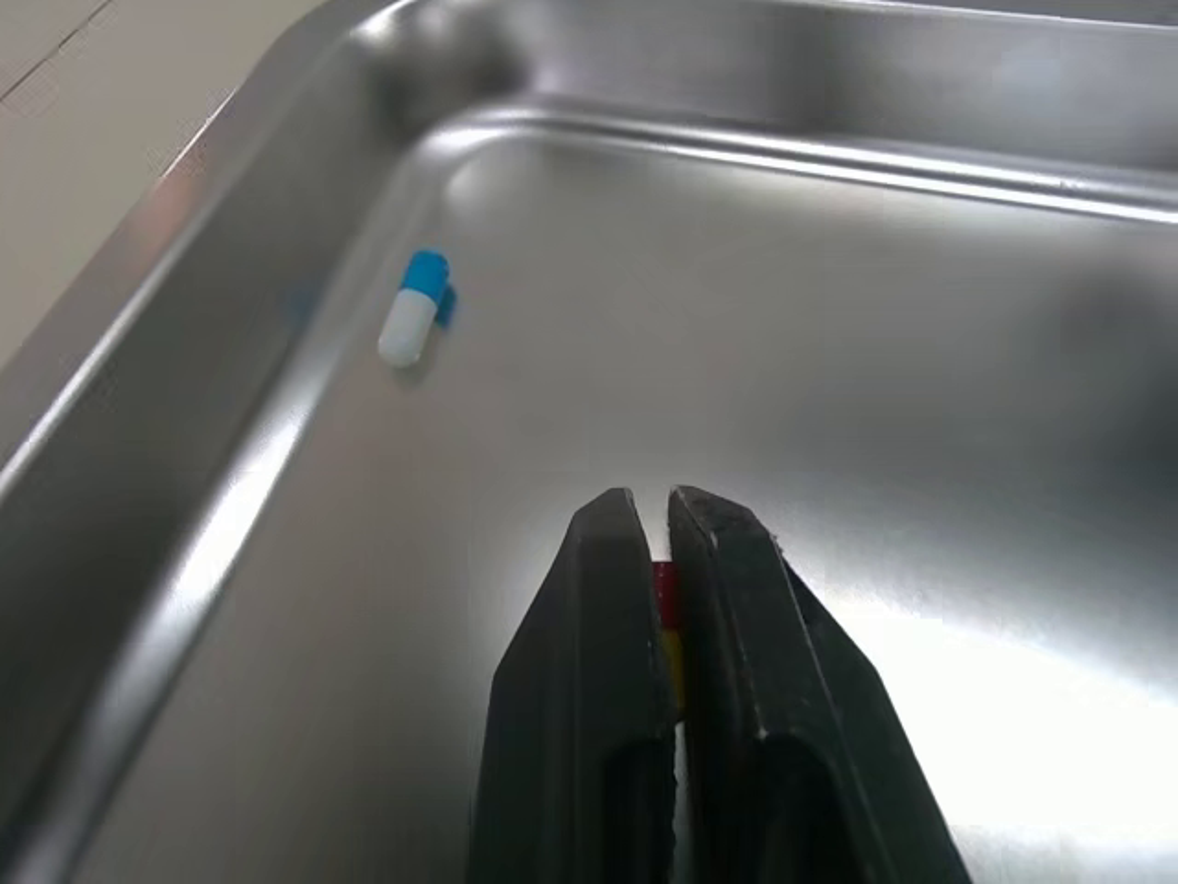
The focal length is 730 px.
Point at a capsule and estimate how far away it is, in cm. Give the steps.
Pixel: (427, 275)
Endpoints: (392, 363), (437, 252)
Size in pixels = sqrt((437 - 392)**2 + (363 - 252)**2) = 120 px
True size ~ 2.1 cm
Depth = focal length * true size / size in pixels = 730 * 2.1 / 120 = 12.8 cm
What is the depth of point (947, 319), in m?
0.124
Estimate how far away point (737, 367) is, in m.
0.121
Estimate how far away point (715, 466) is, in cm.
11.2
